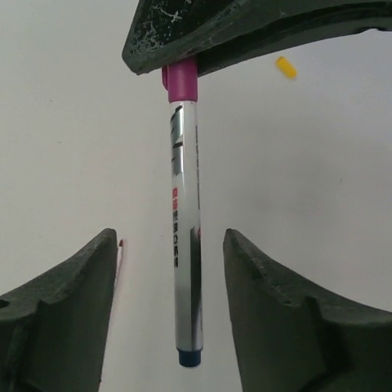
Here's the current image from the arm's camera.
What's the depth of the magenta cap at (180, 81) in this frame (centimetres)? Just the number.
12.6
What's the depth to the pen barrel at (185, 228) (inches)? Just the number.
5.0
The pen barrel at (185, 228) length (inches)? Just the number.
3.6
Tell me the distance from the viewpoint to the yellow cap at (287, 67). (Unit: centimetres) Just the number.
46.0
